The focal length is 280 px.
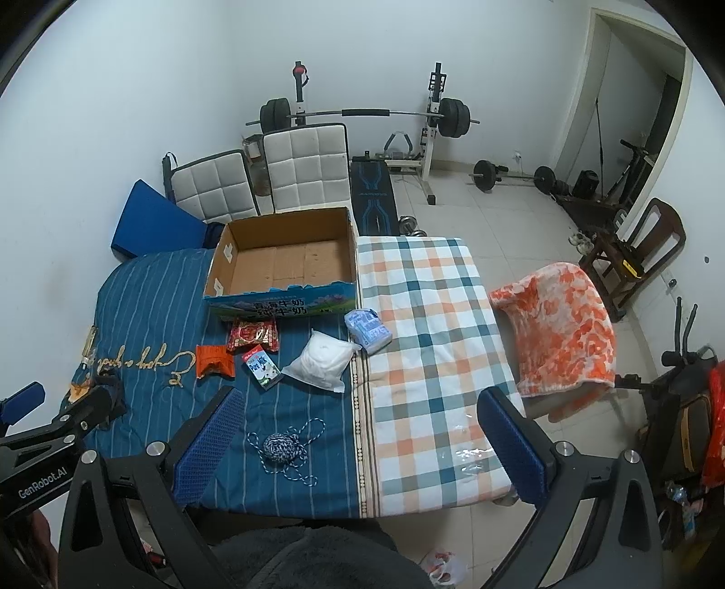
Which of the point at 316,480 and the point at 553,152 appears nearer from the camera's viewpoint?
the point at 316,480

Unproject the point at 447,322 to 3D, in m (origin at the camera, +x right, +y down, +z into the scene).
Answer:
(0.194, 0.035, 0.603)

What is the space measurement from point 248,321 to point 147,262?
1.485 ft

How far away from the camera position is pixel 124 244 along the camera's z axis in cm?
68.0

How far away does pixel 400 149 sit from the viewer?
2076 millimetres

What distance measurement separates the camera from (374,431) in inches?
18.89

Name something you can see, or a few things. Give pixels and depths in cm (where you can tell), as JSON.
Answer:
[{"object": "orange blanket", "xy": [566, 331], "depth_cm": 57.1}, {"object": "blue-white rope ball", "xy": [282, 446]}, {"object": "light-blue tissue pack", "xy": [366, 331], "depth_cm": 56.2}, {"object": "white soft bag", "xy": [322, 360], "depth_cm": 50.8}, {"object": "barbell rack", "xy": [365, 113], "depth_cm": 156.9}, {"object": "checked cloth", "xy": [430, 340], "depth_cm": 58.3}]

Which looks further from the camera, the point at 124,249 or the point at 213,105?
the point at 213,105

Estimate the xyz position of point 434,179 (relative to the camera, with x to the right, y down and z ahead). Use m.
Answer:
(0.648, -1.125, 2.228)

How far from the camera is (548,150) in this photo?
200.0 cm

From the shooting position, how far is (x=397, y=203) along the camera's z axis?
1.989 meters

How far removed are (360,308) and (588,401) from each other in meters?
0.640

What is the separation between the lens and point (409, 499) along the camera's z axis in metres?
0.406

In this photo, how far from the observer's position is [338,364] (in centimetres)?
51.4

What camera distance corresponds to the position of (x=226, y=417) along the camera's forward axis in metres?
0.098

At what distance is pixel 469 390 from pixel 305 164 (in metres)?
1.156

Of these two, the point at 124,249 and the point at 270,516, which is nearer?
the point at 270,516

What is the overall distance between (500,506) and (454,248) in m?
1.098
